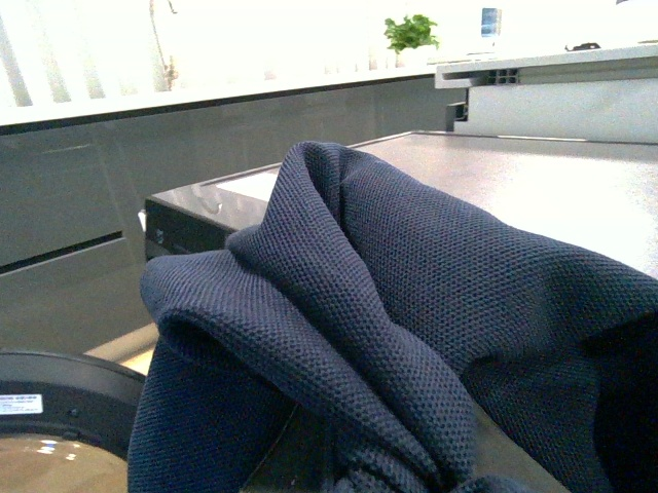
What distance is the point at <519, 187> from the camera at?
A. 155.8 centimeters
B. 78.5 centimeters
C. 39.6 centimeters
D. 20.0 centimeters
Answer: C. 39.6 centimeters
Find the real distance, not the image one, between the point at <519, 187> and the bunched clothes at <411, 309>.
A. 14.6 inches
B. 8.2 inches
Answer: A. 14.6 inches
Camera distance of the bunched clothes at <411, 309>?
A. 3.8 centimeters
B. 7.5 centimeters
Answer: B. 7.5 centimeters
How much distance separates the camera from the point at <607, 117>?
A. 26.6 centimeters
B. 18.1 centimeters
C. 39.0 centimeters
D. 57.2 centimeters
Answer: D. 57.2 centimeters
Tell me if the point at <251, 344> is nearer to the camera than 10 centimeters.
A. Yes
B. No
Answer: A. Yes
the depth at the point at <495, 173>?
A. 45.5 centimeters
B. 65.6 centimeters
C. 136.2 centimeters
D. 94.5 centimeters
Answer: A. 45.5 centimeters
